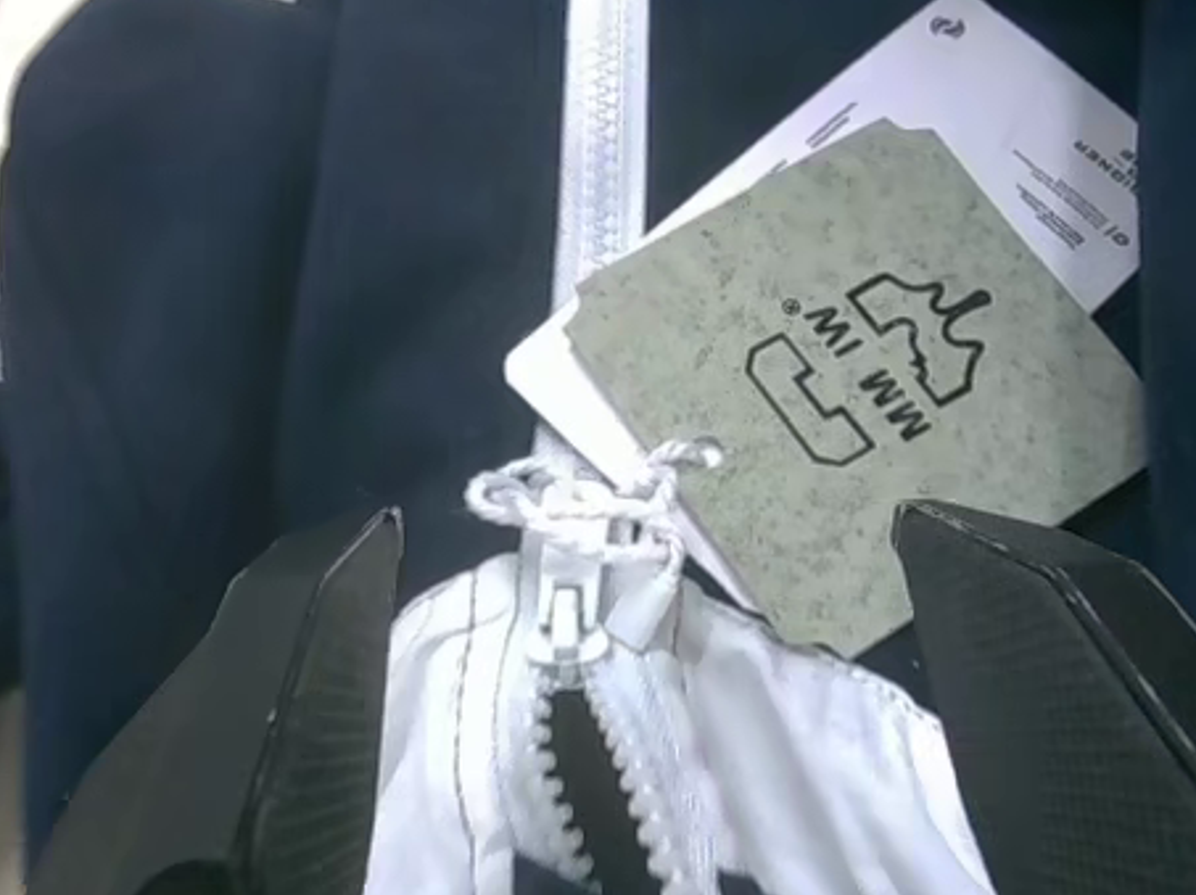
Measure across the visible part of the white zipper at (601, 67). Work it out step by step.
Physical size ≈ 1.3 cm
Edge pixels: (566, 66), (648, 70)
Size in pixels = sqrt((648 - 566)^2 + (70 - 66)^2) = 82 px
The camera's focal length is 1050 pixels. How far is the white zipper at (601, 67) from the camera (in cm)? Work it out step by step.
Depth = focal length * physical size / size in pixels = 1050 * 1.3 / 82 = 16.6 cm
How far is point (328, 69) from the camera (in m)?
0.166
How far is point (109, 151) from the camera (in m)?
0.151
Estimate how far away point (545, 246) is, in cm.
16.0
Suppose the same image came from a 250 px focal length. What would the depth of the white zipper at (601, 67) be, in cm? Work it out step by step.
Depth = focal length * physical size / size in pixels = 250 * 1.3 / 82 = 4.0 cm
